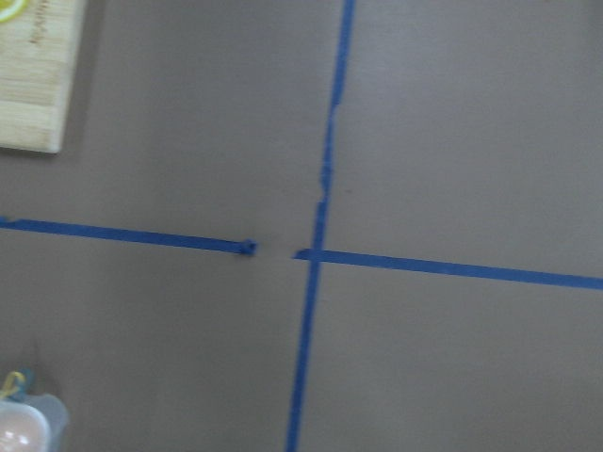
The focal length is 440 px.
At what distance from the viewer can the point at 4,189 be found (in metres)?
0.371

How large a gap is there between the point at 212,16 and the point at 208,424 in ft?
1.148

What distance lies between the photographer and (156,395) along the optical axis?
36.7 centimetres

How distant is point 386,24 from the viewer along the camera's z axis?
0.381 m

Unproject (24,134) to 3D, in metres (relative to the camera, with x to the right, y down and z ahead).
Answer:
(-0.229, -0.075, 0.358)

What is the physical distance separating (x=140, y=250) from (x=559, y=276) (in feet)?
1.178

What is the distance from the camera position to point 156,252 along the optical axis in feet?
1.217

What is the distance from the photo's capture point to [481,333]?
0.372 metres

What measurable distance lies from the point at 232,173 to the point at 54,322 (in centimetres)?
19.6

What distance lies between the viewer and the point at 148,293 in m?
0.370

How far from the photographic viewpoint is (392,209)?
1.230 ft

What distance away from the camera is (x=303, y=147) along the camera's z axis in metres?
0.376

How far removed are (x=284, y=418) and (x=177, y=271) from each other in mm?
153

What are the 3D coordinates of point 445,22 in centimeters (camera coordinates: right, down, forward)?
(12.5, -17.8, 38.2)

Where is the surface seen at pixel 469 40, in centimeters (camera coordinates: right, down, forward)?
(14.6, -16.2, 38.1)

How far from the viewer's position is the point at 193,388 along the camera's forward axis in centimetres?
36.7

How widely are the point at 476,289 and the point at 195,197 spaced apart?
0.253 metres

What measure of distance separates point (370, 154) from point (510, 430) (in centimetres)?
26.3
